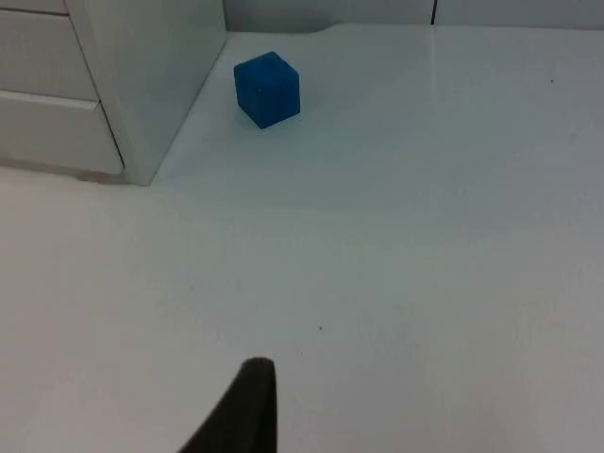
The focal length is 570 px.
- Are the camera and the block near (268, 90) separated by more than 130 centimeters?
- no
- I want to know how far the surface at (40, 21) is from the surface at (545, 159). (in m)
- approx 0.449 meters
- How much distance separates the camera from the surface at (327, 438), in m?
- Its depth is about 0.390 meters.
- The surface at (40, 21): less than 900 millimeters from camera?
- yes
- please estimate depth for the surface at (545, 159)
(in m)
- That's 0.548 meters.
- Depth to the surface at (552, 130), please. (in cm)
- The surface at (552, 130) sits about 57.4 centimeters away.
